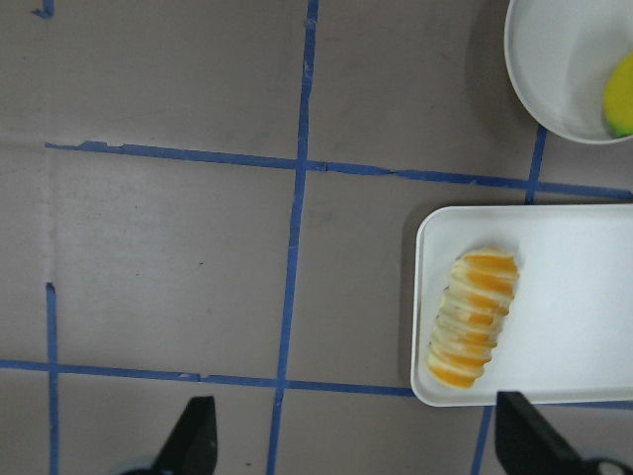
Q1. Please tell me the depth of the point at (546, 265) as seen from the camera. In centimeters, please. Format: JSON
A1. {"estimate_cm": 48.6}

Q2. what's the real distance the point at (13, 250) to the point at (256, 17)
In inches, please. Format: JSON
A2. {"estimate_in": 13.2}

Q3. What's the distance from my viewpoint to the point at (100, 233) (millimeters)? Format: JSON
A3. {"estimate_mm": 463}

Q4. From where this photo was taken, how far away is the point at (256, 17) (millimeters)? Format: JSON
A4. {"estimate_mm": 427}

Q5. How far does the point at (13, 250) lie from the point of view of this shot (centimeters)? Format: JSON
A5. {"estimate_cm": 46.3}

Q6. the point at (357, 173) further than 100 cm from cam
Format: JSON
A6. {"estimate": false}

